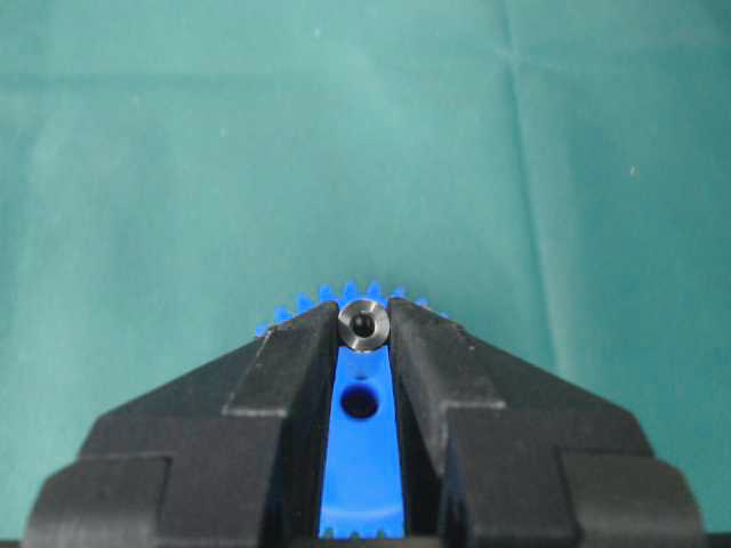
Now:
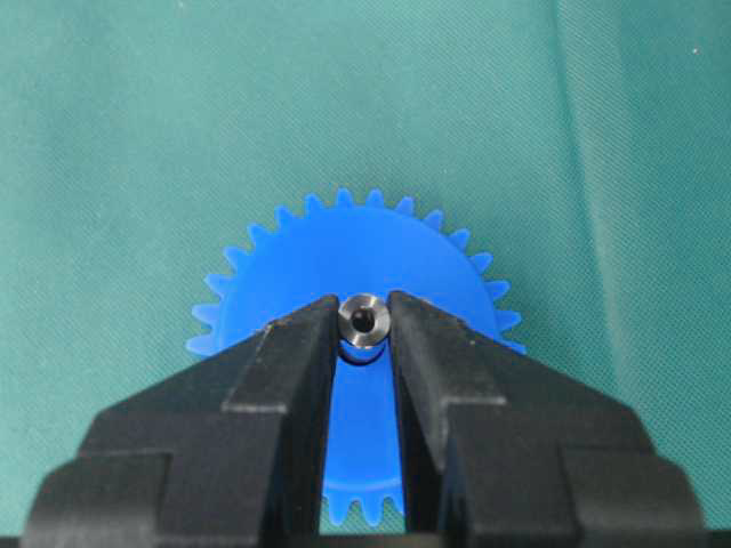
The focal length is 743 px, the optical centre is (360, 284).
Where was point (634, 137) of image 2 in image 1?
[583, 240]
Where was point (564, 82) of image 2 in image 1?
[527, 196]
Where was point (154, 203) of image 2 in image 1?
[199, 291]
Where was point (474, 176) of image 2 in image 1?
[454, 271]
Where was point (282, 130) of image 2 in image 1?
[301, 233]
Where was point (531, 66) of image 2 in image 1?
[501, 183]
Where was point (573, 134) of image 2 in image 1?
[535, 237]
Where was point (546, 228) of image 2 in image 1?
[512, 313]
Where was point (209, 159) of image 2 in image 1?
[243, 255]
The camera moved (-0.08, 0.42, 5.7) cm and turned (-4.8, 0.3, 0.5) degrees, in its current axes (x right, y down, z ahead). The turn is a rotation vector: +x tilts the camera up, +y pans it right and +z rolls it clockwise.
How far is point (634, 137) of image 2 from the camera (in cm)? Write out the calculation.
Match in image 1: (583, 240)
Lens distortion: small
With the camera's turn undone = (583, 240) rotated by (4.8, -0.3, -0.5) degrees = (580, 175)
Shift in x = 580 - 634 = -54 px
Pixels from centre = 580 - 360 = 220 px
Depth = (focal length × move right - pixels from centre × move ahead) / shift = (743 × (-0.08) - 220 × 5.7) / (-54) = (-59.44 - 1254) / (-54) = -1313.44 / (-54) = 24.3 cm
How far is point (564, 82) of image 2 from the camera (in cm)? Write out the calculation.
Match in image 1: (527, 196)
Lens distortion: small
With the camera's turn undone = (527, 196) rotated by (4.8, -0.3, -0.5) degrees = (524, 131)
Shift in y = 131 - 82 = 49 px
Pixels from centre = 131 - 284 = -153 px
Depth = (focal length × move down - pixels from centre × move ahead) / shift = (743 × 0.42 - (-153) × 5.7) / 49 = (312.06 - (-872.1)) / 49 = 1184.16 / 49 = 24.2 cm
